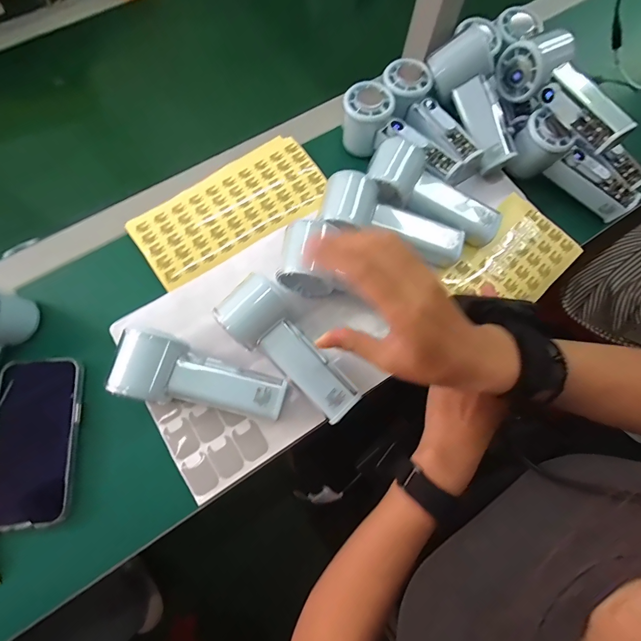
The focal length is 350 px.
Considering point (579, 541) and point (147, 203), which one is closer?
point (579, 541)

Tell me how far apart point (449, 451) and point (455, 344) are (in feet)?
0.378

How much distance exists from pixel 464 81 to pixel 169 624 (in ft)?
3.720

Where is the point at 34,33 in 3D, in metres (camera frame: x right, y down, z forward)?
(-0.414, -0.417, 0.509)

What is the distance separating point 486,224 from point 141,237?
0.374m

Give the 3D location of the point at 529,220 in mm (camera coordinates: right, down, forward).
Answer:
(243, -116, 408)

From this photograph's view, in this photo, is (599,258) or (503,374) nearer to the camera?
(503,374)

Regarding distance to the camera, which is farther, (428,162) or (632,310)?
(632,310)

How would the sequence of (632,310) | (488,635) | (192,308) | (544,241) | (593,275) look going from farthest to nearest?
(593,275)
(632,310)
(544,241)
(192,308)
(488,635)

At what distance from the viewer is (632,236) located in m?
0.661

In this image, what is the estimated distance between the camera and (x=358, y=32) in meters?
0.732

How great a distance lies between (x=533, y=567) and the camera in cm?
22.2

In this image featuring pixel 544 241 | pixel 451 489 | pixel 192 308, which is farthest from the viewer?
pixel 544 241

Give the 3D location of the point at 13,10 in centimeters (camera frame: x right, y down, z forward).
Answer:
(-43.0, -43.5, 49.2)

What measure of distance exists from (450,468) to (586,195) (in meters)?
0.362

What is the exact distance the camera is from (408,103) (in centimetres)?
40.5

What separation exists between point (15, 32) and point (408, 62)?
0.558m

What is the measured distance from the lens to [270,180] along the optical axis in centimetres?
41.4

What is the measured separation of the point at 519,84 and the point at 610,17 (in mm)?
222

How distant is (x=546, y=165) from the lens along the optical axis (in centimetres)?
40.9

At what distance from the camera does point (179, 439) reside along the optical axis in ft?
1.088

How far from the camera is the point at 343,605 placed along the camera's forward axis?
0.958 ft

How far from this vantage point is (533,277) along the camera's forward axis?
1.294 feet
